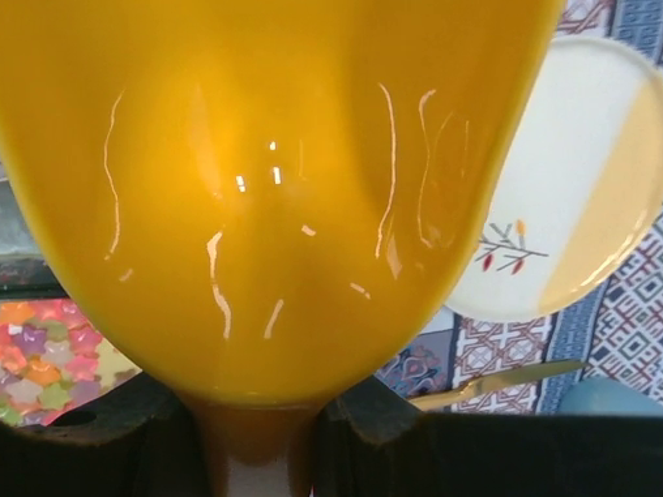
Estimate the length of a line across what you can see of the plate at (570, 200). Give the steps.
Real size ≈ 20.2 cm
Edge pixels: (527, 321), (636, 51)
Size in the image = √((636 - 527)² + (321 - 51)²) = 291 px
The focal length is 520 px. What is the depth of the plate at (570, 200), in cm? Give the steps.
Distance from the camera = focal length · real size / size in the image = 520 · 20.2 / 291 = 36.1 cm
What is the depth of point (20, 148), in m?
0.062
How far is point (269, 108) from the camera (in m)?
0.064
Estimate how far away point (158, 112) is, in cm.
6.5
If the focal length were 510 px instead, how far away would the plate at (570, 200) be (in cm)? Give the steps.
Distance from the camera = focal length · real size / size in the image = 510 · 20.2 / 291 = 35.4 cm
